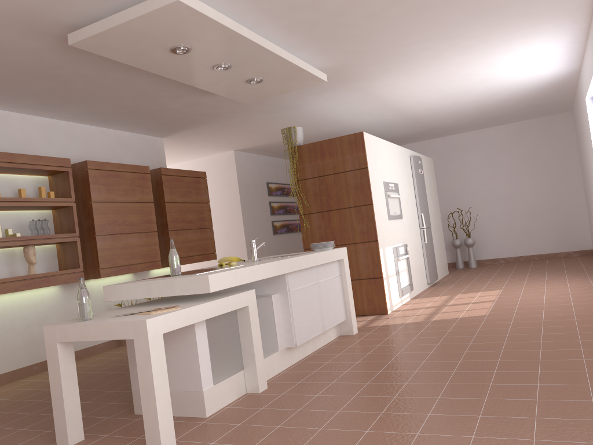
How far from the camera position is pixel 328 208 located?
5.80 metres

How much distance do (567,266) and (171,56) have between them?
21.5 ft

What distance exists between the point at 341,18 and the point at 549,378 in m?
2.75

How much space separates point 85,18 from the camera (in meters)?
3.26

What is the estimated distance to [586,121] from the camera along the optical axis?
648 centimetres

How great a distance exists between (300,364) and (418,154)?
4956 mm

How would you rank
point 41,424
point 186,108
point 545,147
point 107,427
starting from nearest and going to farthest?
point 107,427 < point 41,424 < point 186,108 < point 545,147

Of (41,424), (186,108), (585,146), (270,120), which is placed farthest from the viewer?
(585,146)

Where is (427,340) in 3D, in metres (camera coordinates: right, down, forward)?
(1.04, 0.94, 4.08)

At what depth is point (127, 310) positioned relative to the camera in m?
3.02

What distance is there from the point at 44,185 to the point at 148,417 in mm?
3405

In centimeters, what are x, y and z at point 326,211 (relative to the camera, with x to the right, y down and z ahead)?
(34, -12, 583)

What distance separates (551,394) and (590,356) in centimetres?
75

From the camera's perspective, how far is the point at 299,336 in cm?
381

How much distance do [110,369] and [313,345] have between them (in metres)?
1.86

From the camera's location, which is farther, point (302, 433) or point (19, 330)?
point (19, 330)

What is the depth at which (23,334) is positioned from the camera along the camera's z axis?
4.74 metres

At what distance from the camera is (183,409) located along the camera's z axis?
117 inches

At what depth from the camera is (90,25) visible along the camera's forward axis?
10.5 ft

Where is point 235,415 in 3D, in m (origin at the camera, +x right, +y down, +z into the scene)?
(-0.34, 1.08, 2.87)

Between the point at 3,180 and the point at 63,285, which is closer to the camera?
the point at 3,180

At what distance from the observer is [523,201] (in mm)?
9217

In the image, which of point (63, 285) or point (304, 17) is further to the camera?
point (63, 285)
